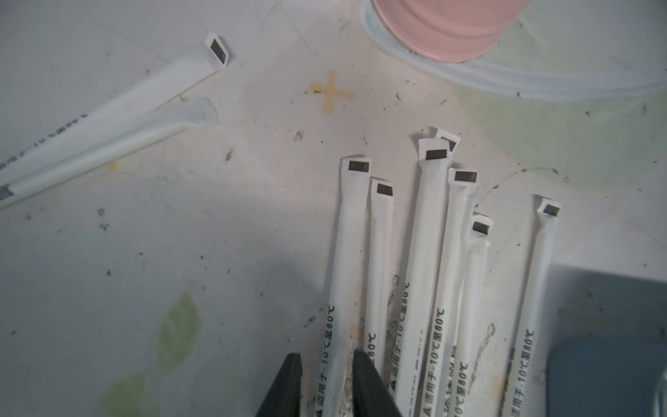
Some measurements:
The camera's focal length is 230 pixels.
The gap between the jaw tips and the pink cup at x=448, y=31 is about 16 cm.
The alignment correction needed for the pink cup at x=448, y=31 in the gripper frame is 6 cm right and 12 cm up.
